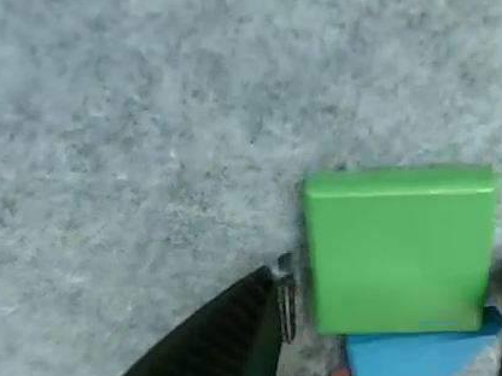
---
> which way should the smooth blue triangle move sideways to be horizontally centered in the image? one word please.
left
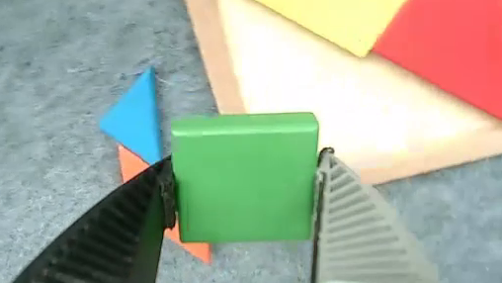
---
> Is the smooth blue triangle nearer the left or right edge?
left
